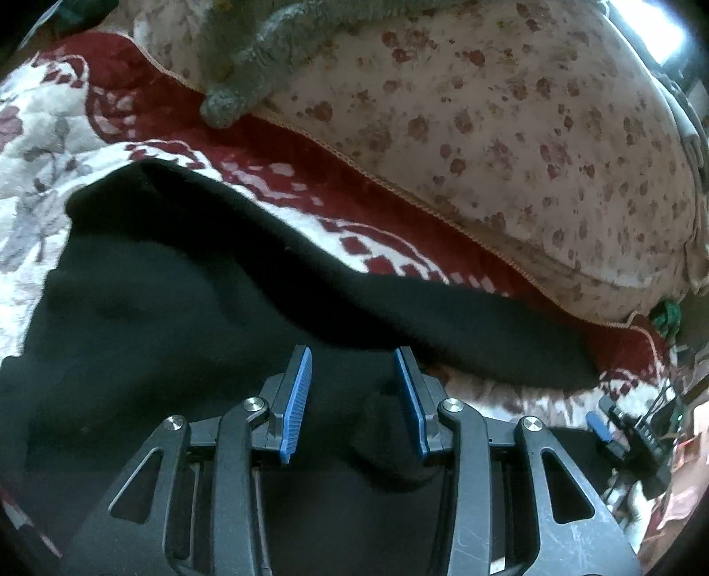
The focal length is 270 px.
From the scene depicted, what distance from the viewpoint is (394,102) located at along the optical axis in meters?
0.262

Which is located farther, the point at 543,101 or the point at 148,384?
the point at 543,101

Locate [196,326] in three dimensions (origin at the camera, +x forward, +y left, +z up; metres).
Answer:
(0.122, 0.079, -0.019)

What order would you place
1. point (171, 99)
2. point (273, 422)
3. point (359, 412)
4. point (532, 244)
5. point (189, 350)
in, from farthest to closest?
point (532, 244) → point (171, 99) → point (359, 412) → point (189, 350) → point (273, 422)

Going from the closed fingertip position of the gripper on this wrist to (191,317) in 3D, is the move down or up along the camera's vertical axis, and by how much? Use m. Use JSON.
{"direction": "up", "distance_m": 0.020}

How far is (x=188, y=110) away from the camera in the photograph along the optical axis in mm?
240

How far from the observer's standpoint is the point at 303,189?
0.826 feet

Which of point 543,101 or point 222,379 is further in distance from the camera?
point 543,101

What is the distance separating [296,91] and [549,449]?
37.1cm

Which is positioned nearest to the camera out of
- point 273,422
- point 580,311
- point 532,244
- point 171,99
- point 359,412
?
point 273,422

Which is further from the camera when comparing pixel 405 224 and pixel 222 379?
pixel 405 224

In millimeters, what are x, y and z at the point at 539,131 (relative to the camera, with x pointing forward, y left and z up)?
(266, -264, 221)

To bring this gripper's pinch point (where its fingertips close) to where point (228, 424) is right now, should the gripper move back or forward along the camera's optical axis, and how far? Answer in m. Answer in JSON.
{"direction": "back", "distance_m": 0.063}

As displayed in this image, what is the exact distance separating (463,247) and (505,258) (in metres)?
0.089

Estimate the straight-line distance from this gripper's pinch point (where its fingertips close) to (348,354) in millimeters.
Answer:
21

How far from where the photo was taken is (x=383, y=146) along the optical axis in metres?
0.289

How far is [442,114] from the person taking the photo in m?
0.265

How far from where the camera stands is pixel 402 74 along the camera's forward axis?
0.246m

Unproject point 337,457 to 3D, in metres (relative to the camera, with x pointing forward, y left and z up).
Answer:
(0.118, 0.007, -0.084)

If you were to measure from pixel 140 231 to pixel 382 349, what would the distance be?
0.170 meters

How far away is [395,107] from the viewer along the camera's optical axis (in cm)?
26.5

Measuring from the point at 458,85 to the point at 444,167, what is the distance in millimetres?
117

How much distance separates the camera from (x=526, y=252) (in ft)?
1.098

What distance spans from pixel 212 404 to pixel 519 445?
125mm

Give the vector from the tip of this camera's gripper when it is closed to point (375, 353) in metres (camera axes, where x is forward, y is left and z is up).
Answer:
(0.027, -0.015, -0.003)

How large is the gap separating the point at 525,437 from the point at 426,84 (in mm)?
350

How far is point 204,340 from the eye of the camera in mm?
120
